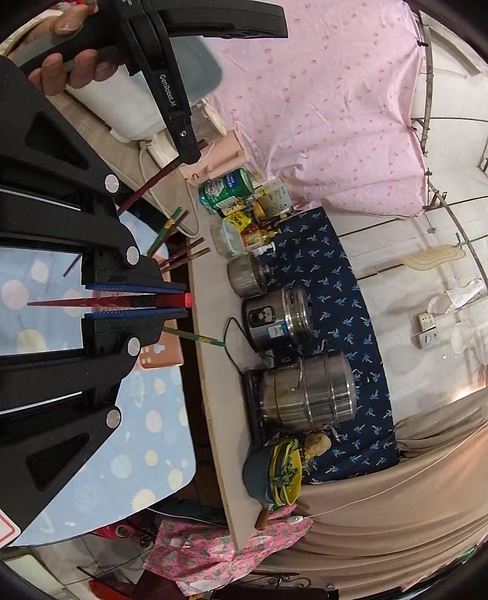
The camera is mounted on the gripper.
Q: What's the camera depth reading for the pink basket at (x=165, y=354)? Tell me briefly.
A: Close to 0.368 m.
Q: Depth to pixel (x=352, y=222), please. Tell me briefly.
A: The camera is 1.222 m from pixel (x=352, y=222).
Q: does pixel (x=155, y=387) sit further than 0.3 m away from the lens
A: yes
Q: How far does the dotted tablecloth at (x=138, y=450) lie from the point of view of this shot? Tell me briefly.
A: It's 0.351 m away.
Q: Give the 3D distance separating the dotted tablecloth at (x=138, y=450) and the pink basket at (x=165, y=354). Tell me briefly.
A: Somewhere around 0.209 m.
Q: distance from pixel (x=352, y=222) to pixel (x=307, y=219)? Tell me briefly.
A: 0.286 m
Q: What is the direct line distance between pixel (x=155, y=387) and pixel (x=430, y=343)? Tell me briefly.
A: Roughly 1.237 m in a straight line.
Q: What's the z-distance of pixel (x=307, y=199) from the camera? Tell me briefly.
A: 1.166 m.
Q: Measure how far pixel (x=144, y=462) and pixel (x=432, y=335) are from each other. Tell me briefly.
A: That's roughly 1.303 m.
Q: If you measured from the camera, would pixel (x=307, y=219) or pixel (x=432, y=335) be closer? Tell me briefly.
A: Pixel (x=432, y=335) is in front.
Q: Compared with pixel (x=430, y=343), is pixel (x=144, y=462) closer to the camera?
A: yes
